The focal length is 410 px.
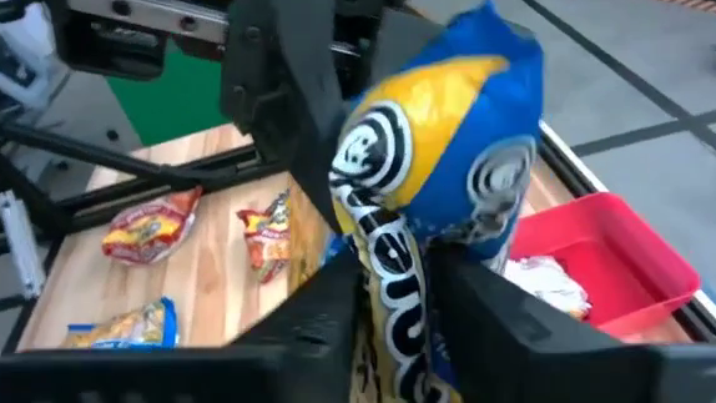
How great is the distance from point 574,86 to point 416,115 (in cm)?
235.1

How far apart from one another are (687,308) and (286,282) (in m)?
0.419

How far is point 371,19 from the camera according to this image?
0.512 ft

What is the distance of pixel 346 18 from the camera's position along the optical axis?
15.6cm

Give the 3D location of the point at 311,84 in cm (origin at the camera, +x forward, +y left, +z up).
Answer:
(12.3, 1.4, 3.5)

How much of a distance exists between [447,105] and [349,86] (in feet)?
0.284

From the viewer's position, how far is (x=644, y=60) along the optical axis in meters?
2.114

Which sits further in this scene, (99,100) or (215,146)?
(99,100)

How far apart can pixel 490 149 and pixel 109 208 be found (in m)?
0.731

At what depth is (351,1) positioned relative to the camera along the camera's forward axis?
6.04 inches

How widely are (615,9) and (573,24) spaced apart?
32.5 centimetres

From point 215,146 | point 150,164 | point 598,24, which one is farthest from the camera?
point 598,24

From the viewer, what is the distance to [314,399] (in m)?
0.050

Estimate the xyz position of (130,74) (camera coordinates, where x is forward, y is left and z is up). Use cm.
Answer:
(15.4, 8.6, 4.8)

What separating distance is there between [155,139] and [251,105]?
183.0 centimetres

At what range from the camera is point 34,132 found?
540 mm

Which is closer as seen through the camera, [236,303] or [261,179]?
[236,303]

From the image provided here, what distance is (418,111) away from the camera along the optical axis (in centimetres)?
8.0

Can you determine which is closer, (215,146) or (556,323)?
(556,323)

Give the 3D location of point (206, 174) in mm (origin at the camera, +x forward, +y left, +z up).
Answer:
(653, 241, 44)

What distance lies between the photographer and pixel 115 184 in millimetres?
699

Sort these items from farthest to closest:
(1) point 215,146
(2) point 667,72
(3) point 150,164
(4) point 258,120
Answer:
(2) point 667,72
(1) point 215,146
(3) point 150,164
(4) point 258,120

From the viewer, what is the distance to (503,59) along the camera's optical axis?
0.082 metres
